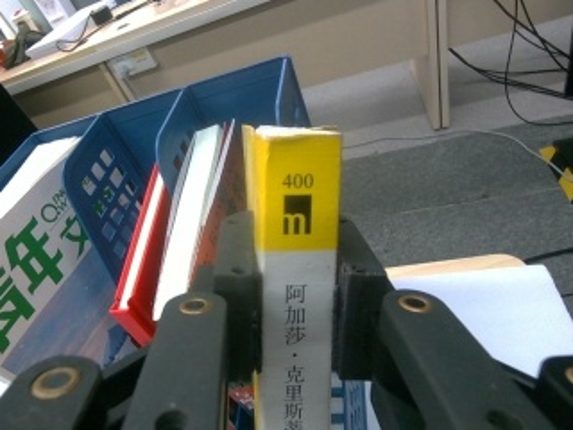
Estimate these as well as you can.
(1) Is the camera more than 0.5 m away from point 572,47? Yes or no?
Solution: yes
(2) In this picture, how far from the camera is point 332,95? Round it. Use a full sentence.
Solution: The estimated depth of point 332,95 from the camera is 2.1 m.
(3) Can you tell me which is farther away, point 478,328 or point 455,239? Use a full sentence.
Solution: Of point 478,328 and point 455,239, the more distant from the viewpoint is point 455,239.
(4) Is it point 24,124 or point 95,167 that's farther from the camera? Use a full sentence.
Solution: From the camera's viewpoint, the farther of point 24,124 and point 95,167 is point 24,124.
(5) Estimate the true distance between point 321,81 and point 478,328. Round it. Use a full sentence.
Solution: The straight-line distance between point 321,81 and point 478,328 is 1.3 m.
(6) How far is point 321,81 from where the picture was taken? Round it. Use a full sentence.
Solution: The range from the camera to point 321,81 is 1.5 m.
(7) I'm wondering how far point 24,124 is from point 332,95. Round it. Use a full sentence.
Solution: The direct distance between point 332,95 and point 24,124 works out to 1.5 m.
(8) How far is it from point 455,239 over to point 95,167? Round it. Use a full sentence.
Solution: The direct distance between point 455,239 and point 95,167 works out to 1.2 m.
